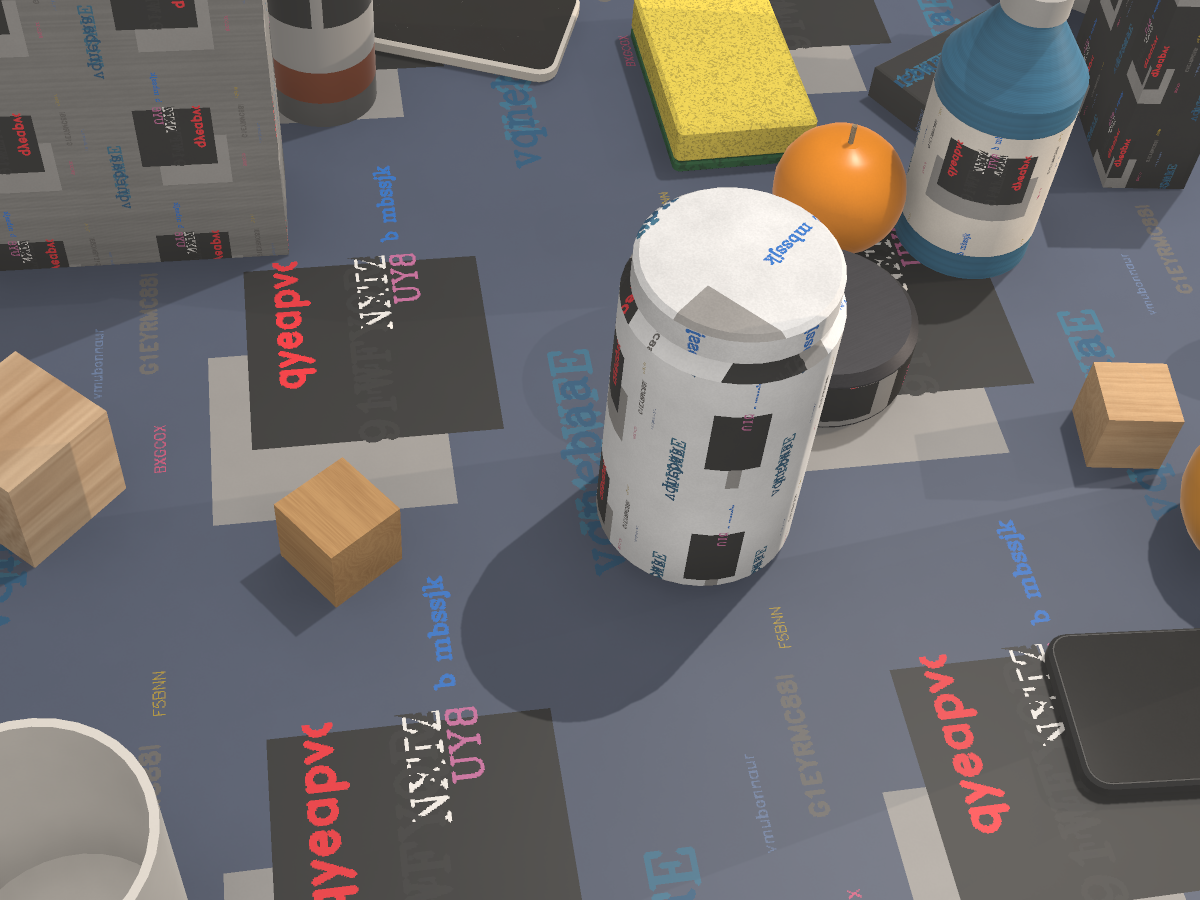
distance from camera to the jar seen at (717, 382)?
1: 1366mm
2: 889mm
3: 578mm
3
Say how far the jar seen at (717, 382) is from the point at (913, 314).
1: 101mm
2: 192mm
2
Does the gap between the lens and the block seen at (339, 531) exceed 300mm?
1: Yes
2: No
1
